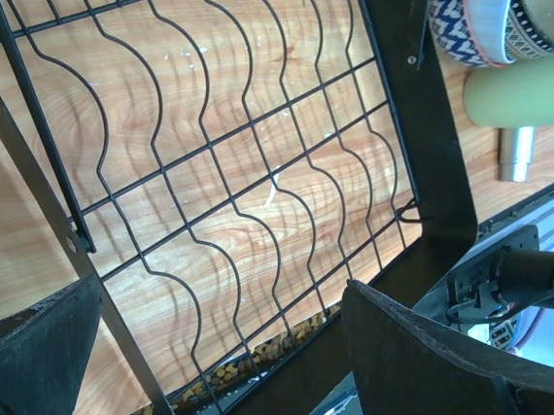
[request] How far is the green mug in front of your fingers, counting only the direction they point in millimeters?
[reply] 257 millimeters.
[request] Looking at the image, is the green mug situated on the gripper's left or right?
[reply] Right.
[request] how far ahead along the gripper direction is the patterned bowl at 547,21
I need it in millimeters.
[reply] 257 millimeters.
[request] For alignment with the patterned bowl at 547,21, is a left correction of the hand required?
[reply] No.
